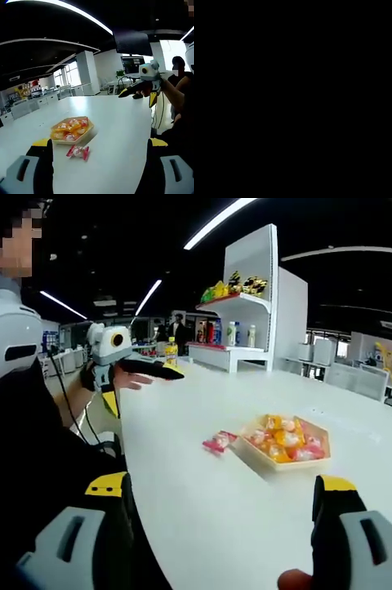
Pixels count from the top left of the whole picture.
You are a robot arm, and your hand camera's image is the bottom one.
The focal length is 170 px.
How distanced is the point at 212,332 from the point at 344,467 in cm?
139.1

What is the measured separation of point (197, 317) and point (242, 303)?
229.65 inches

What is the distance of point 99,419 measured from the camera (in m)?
2.048

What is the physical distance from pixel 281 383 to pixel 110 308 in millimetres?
6918

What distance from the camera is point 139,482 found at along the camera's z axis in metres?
0.246

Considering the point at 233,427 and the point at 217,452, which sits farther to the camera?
the point at 233,427

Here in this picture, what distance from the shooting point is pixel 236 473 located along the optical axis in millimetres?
267

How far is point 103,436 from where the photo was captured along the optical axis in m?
0.488

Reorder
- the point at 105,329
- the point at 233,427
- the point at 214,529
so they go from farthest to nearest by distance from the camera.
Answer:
the point at 233,427 > the point at 105,329 > the point at 214,529

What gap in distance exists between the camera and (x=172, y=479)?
0.257m

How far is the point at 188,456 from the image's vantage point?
31.6 cm

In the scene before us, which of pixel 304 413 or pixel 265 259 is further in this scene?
pixel 265 259

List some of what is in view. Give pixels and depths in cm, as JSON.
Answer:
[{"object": "counter", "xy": [223, 525], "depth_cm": 17.2}, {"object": "loose marshmallow", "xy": [219, 441], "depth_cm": 32.5}, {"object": "white shelf", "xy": [234, 300], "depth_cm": 104.5}]

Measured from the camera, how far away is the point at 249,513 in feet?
0.608

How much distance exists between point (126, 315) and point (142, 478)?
7053 millimetres

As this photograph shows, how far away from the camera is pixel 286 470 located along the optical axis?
258 mm

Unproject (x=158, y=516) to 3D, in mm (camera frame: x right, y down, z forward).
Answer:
(-57, 164, 185)

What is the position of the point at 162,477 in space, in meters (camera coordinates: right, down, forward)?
(-0.060, 0.138, 0.260)
